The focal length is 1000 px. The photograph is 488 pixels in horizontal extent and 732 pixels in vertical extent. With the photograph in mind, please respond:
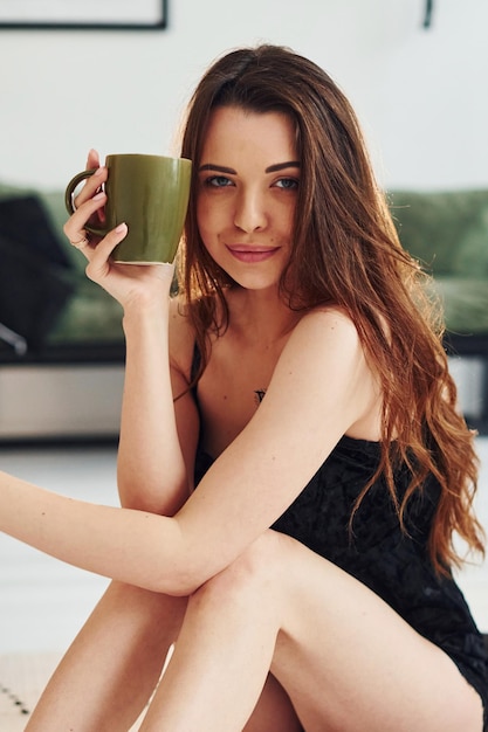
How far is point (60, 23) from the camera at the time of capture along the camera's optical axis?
3.58 m

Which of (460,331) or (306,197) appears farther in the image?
(460,331)

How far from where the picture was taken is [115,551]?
3.55ft

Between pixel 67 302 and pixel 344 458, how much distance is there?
78.2 inches

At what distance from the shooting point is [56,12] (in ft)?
11.8

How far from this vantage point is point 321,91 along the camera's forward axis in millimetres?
1175

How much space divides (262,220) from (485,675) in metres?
0.63

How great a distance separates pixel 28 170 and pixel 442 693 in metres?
2.89

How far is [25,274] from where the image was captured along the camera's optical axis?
10.1 feet

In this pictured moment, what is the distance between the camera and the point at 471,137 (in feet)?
12.6

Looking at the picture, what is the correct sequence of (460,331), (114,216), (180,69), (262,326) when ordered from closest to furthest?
(114,216) < (262,326) < (460,331) < (180,69)

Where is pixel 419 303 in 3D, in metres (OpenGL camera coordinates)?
(0.27, 0.10, -1.55)

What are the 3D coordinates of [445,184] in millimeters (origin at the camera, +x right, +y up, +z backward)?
(780, 705, -3863)

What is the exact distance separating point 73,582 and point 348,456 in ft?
3.77

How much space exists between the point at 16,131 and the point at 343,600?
289cm

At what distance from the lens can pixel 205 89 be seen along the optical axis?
1.22m

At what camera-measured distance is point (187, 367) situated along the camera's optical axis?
4.71ft

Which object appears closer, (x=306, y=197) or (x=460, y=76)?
(x=306, y=197)

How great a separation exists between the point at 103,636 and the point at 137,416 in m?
0.26

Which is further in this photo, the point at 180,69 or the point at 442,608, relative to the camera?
the point at 180,69

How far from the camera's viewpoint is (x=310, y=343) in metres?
1.13

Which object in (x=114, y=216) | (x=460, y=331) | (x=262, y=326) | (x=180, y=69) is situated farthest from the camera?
(x=180, y=69)

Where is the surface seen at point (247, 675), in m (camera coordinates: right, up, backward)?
(0.00, -0.33, -1.05)
